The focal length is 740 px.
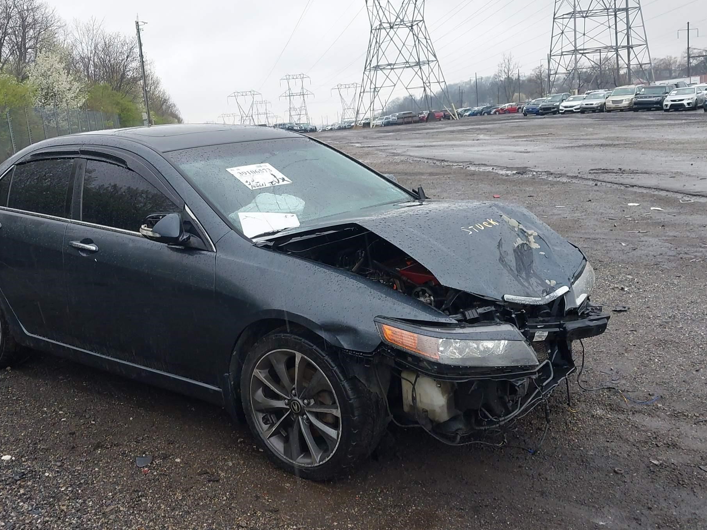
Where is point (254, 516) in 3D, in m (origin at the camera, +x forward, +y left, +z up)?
(3.32, 0.45, -1.13)

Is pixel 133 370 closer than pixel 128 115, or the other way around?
pixel 133 370

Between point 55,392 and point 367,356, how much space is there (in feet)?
8.70

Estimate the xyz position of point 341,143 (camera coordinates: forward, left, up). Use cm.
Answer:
(3996, 68, 654)

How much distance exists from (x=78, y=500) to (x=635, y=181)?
12.3m

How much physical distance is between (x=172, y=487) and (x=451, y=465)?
1.37 meters

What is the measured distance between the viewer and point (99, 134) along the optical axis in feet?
15.8

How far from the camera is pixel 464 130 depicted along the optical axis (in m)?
41.5

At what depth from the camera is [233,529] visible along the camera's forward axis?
10.6 feet

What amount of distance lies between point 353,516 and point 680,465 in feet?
5.27

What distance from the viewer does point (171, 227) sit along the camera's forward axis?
380 centimetres

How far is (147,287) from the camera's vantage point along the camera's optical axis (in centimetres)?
399

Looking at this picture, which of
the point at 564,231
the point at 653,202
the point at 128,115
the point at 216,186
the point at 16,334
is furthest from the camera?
the point at 128,115

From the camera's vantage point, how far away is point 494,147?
25259 millimetres

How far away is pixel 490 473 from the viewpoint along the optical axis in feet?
11.9

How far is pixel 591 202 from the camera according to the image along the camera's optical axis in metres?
11.6

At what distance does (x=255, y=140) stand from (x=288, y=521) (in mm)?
2487

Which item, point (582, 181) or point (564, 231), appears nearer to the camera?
point (564, 231)

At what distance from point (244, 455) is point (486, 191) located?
10.5 m

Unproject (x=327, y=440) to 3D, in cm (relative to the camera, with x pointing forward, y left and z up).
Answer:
(348, 12, -82)

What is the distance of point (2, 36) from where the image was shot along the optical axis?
52.1 metres

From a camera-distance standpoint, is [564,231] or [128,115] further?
[128,115]

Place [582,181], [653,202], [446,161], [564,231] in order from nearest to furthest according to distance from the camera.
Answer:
[564,231] < [653,202] < [582,181] < [446,161]
